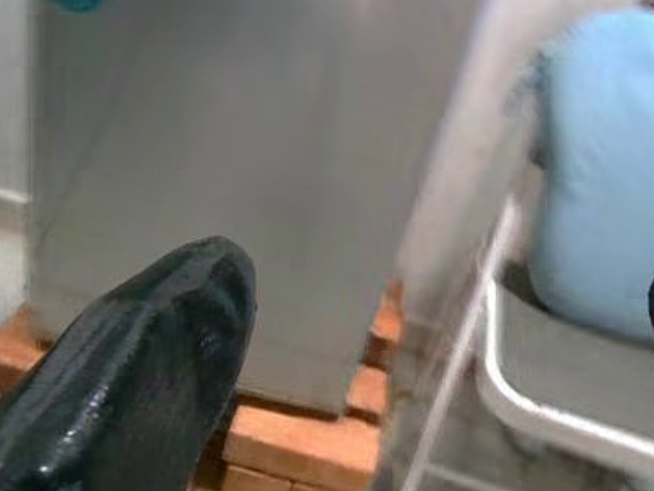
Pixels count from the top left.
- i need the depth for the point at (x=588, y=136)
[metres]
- Approximately 0.831 m
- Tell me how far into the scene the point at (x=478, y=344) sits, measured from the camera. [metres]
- Approximately 0.856 m
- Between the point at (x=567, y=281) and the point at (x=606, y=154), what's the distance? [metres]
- Approximately 0.180 m
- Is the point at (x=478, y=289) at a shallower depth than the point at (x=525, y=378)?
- No
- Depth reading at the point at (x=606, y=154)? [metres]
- Approximately 0.831 m
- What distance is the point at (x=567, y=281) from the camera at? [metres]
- Approximately 0.870 m
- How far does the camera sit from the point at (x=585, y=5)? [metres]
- Approximately 0.991 m
